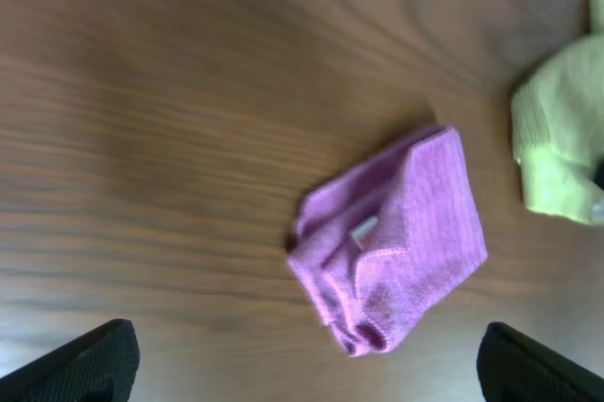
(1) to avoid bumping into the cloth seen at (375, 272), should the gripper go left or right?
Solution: Left
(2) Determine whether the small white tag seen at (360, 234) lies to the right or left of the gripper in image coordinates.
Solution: Right
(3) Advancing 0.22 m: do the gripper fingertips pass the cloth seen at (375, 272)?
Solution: Yes
